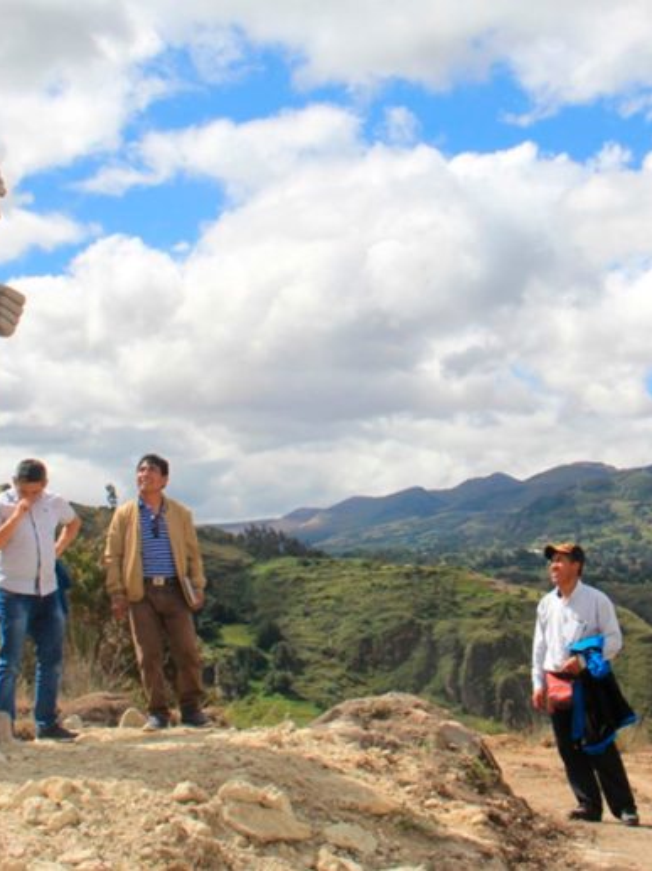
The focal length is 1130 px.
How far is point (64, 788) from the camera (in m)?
4.91
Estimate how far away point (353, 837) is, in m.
5.32
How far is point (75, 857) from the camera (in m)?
4.42
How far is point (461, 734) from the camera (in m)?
7.50
